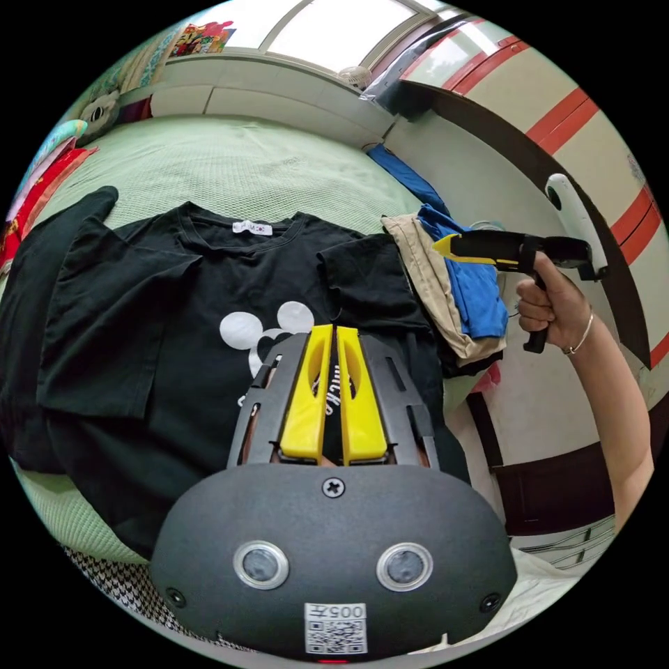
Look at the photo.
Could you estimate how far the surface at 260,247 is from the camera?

Roughly 11.2 inches from the viewpoint.

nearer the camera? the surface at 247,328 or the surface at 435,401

That's the surface at 247,328.

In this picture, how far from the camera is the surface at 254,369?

About 8.6 inches.

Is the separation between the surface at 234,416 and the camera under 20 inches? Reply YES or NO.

YES

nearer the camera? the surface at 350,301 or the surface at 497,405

That would be the surface at 350,301.

